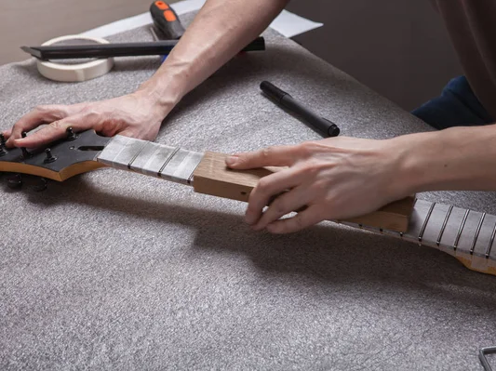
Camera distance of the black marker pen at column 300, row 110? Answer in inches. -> Its depth is about 50.4 in.
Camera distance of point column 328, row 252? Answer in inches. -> Its depth is about 43.3 in.
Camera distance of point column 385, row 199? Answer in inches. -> Its depth is about 41.8 in.
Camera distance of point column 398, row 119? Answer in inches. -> Its depth is about 50.1 in.
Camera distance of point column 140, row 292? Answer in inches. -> Its depth is about 41.7 in.
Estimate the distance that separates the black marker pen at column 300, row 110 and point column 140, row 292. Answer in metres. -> Around 0.356 m.
